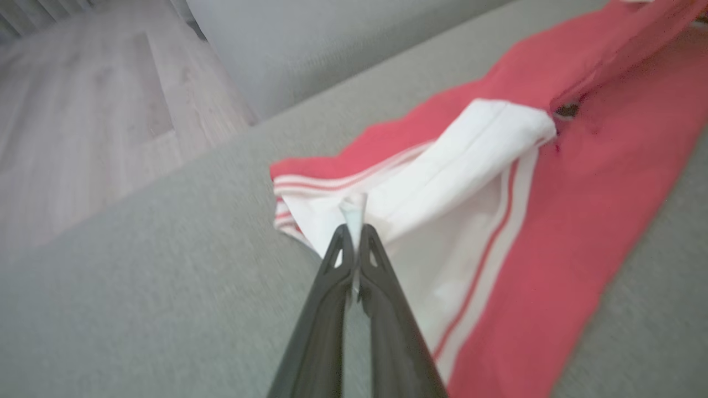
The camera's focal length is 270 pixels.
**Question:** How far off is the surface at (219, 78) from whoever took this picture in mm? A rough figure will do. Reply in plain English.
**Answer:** About 1092 mm from the camera.

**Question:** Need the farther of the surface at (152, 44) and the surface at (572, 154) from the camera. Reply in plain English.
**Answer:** I'd go with the surface at (152, 44).

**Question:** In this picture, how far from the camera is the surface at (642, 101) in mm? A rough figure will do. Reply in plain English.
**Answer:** It's about 178 mm away.

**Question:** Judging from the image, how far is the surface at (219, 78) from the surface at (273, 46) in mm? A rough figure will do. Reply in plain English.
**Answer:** Estimated: 820 mm.

